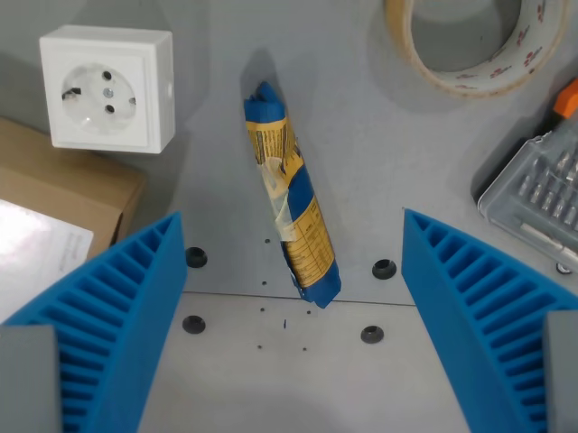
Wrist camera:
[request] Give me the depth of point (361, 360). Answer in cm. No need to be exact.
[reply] From the lens, point (361, 360) is about 44 centimeters away.
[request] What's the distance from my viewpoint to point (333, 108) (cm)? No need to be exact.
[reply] The distance from the camera to point (333, 108) is 35 centimeters.
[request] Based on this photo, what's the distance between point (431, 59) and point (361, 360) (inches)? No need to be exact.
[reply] The straight-line distance between point (431, 59) and point (361, 360) is 9 inches.
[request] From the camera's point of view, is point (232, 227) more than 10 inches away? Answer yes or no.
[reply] yes
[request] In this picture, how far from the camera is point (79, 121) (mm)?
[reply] Point (79, 121) lies at roughly 309 millimeters from the camera.
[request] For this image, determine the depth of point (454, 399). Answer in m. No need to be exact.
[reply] Looking through the camera, point (454, 399) is about 0.46 meters away.
